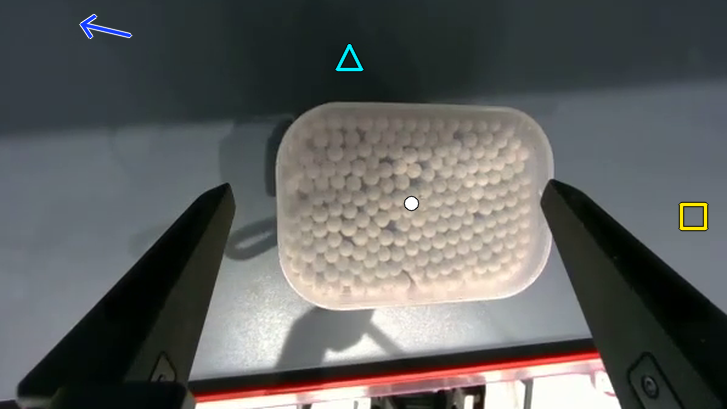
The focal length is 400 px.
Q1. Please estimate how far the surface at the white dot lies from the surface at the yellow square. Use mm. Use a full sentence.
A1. The surface at the yellow square lies at a distance from the surface at the white dot of about 185 millimetres.

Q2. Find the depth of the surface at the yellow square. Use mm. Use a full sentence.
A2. The surface at the yellow square has a depth from the camera of 216 millimetres.

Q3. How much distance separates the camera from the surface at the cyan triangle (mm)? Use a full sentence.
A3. The surface at the cyan triangle lies at roughly 205 millimetres from the camera.

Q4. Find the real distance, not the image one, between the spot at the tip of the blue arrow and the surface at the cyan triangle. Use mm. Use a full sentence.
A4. The vector from the spot at the tip of the blue arrow to the surface at the cyan triangle has a length of 133 millimetres.

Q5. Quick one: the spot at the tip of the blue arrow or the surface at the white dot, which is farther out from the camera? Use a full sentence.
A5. Looking at the surface at the white dot and the spot at the tip of the blue arrow, the one further back is the spot at the tip of the blue arrow.

